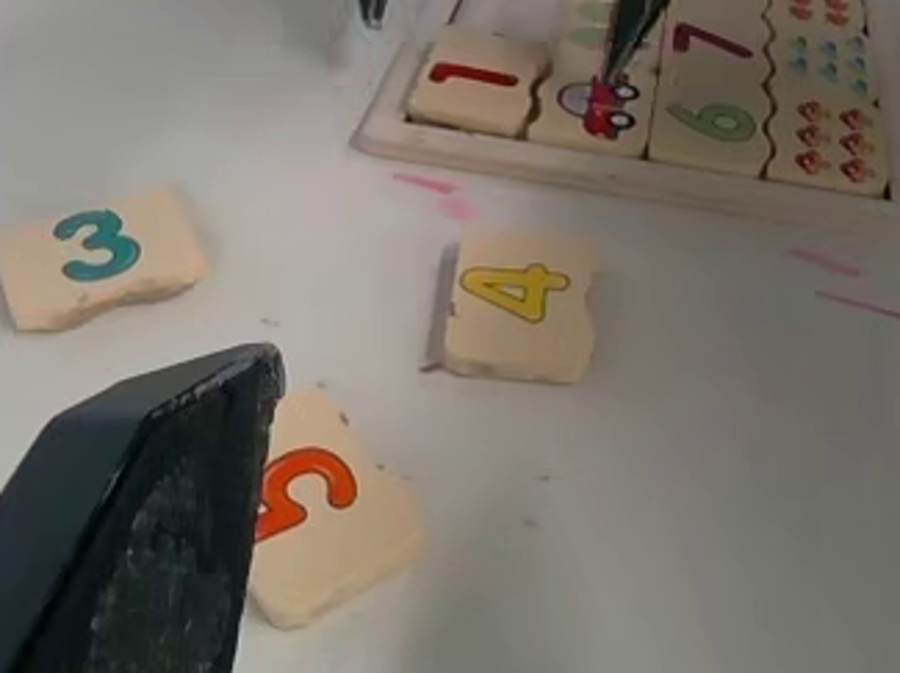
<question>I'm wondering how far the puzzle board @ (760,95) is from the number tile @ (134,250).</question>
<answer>Around 152 millimeters.</answer>
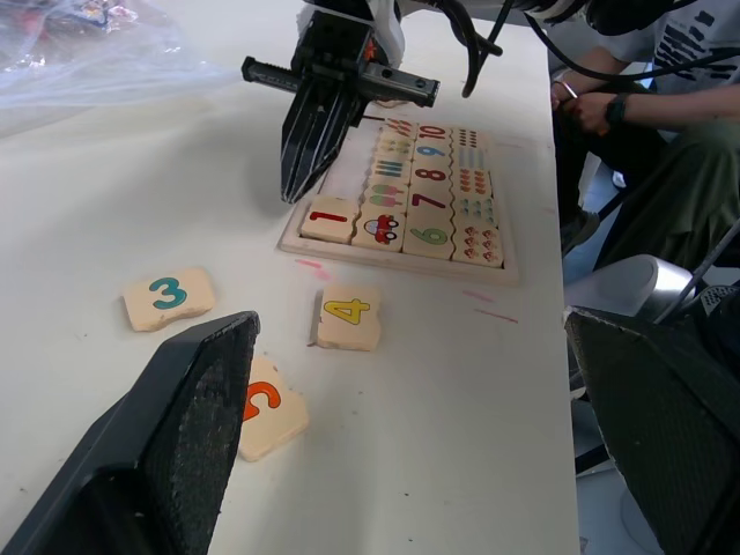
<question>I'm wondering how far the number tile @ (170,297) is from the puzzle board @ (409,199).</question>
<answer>Around 153 millimeters.</answer>
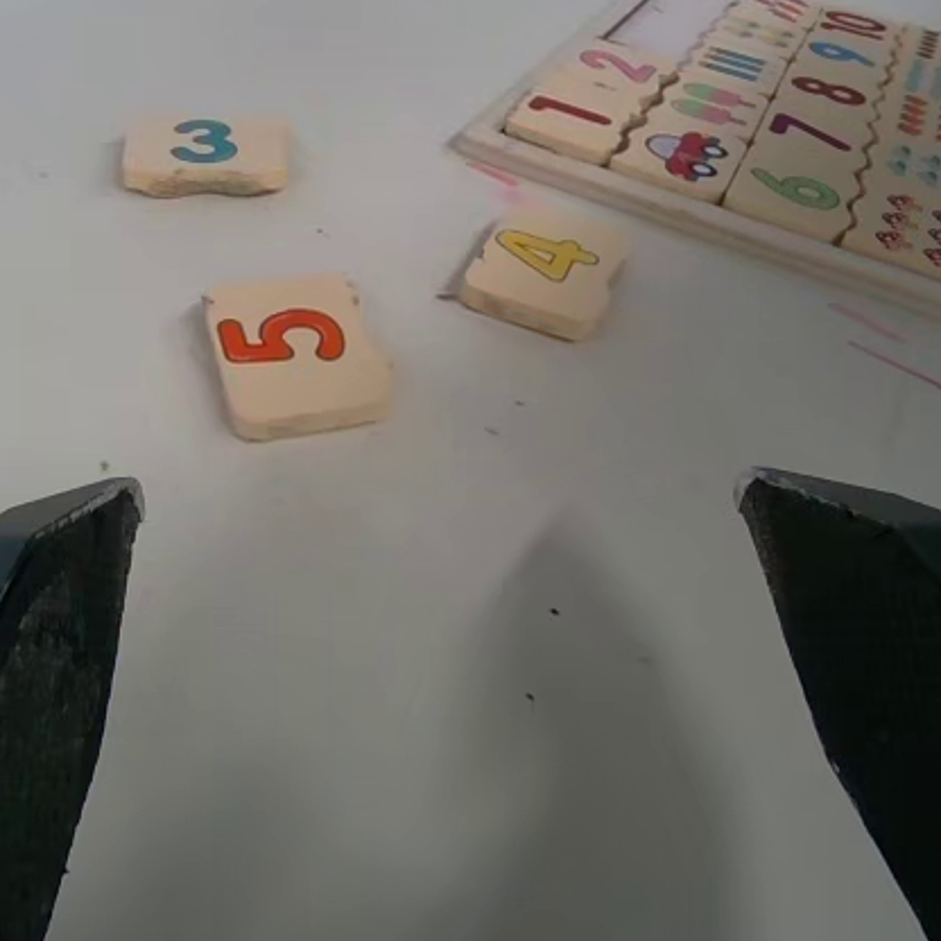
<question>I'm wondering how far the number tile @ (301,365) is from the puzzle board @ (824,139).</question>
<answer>Around 173 millimeters.</answer>
